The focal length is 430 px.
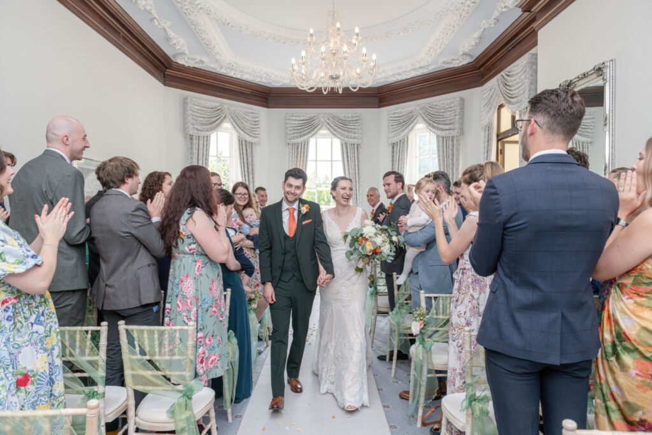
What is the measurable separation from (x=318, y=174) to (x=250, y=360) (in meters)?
6.96

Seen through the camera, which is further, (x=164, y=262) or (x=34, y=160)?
(x=164, y=262)

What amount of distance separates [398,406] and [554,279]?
2459 millimetres

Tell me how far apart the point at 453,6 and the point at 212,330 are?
5.21 meters

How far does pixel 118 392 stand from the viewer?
8.36ft

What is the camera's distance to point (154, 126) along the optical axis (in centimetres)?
734

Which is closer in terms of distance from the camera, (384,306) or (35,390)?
(35,390)

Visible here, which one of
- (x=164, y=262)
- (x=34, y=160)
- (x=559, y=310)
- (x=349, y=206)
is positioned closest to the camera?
(x=559, y=310)

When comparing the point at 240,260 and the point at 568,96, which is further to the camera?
the point at 240,260

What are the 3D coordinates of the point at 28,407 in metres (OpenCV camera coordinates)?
(-1.17, 0.75, 1.70)

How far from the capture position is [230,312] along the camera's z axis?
3.48 m

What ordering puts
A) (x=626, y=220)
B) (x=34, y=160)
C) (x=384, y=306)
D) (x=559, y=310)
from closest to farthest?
(x=559, y=310), (x=626, y=220), (x=34, y=160), (x=384, y=306)

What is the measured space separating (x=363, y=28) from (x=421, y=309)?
17.4 feet

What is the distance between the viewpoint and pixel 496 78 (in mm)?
6957

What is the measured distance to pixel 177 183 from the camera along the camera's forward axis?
9.31ft

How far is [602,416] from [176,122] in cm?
803

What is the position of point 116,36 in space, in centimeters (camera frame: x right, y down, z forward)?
(-286, -247, 593)

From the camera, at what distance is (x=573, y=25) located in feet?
14.4

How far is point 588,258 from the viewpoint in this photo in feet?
5.02

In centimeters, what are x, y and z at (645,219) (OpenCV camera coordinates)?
(113, 1, 154)

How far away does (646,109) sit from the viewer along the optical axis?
334cm

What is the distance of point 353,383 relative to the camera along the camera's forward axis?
355cm

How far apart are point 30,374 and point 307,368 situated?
3009 millimetres
